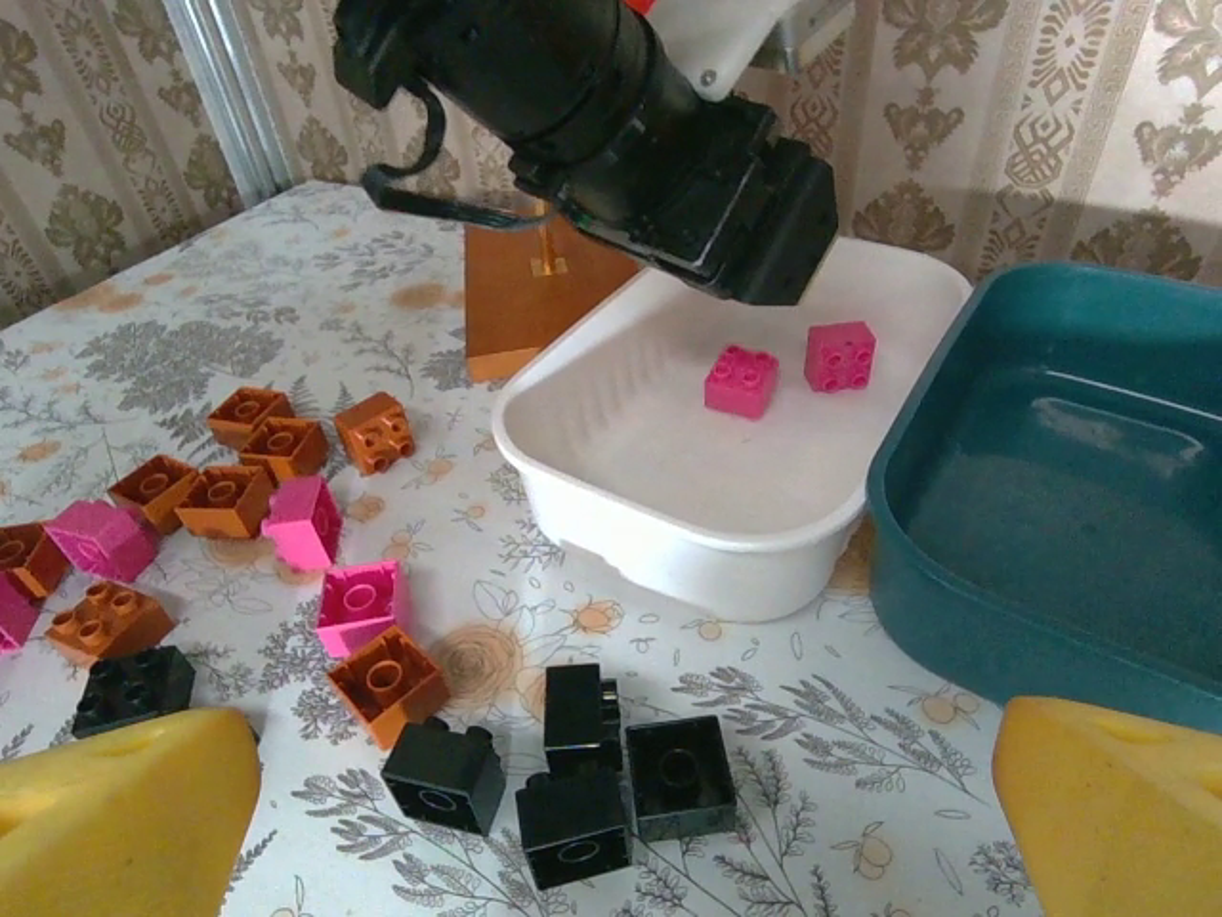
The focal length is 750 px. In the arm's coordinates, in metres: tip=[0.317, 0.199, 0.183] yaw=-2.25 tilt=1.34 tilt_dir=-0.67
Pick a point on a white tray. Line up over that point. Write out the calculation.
White tray: at (650, 518)
Going straight down, the gripper lands: below the picture
Offset right in the picture ~ 0.005 m
Offset up in the picture ~ 0.145 m
Picture right, in the arm's axes = (cos(yaw), sin(yaw)) = (cos(-2.25), sin(-2.25)) = (-0.628, -0.778)
Picture up, in the arm's axes = (-sin(yaw), cos(yaw)) = (0.778, -0.628)
Move = offset right * picture right + offset up * picture up = 0.005 * (-0.628, -0.778) + 0.145 * (0.778, -0.628) = (0.110, -0.095) m
Target = tip + move = (0.317, 0.199) + (0.110, -0.095) = (0.427, 0.104) m
Distance to move = sqrt(0.110**2 + (-0.095)**2) = 0.145 m
Lined up before the move (within 0.02 m)? 0.145 >= 0.02, so no
